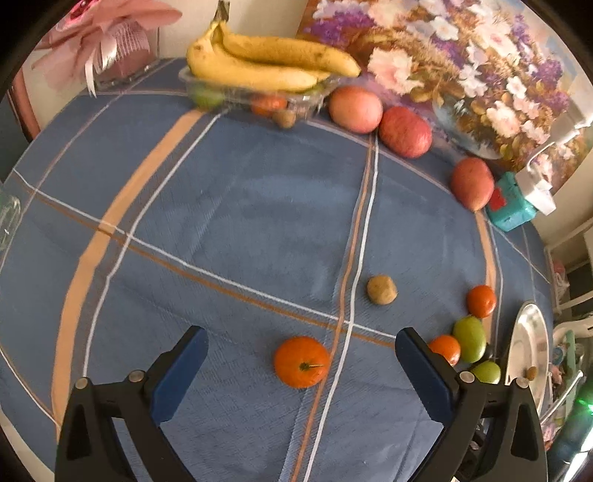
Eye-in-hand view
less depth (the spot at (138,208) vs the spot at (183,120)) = The spot at (138,208)
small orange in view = Yes
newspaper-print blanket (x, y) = Not in this picture
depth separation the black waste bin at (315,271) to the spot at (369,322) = No black waste bin in view
